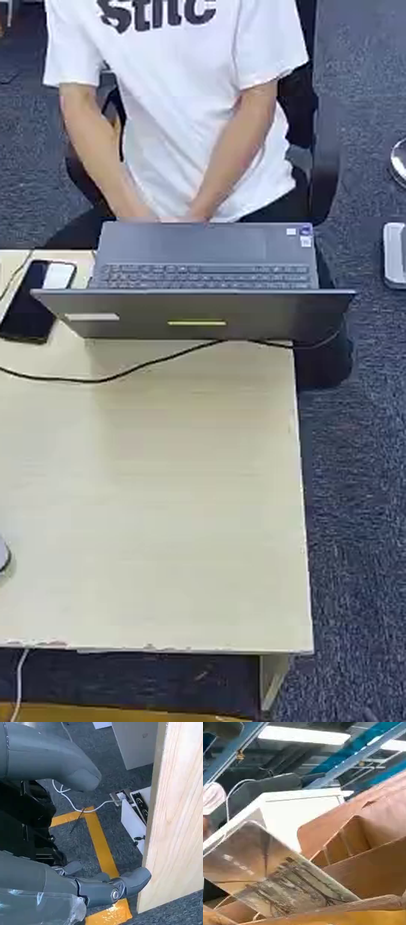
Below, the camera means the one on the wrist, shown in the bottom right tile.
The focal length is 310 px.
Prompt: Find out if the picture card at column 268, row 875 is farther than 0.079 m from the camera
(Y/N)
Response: Y

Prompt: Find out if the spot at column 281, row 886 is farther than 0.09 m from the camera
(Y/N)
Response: Y

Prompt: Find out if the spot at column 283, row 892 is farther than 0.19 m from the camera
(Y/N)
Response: N

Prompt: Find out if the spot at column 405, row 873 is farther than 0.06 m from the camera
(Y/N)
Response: Y

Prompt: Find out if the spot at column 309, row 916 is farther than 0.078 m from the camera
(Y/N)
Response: Y

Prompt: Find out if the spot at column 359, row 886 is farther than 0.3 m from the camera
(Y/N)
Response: N

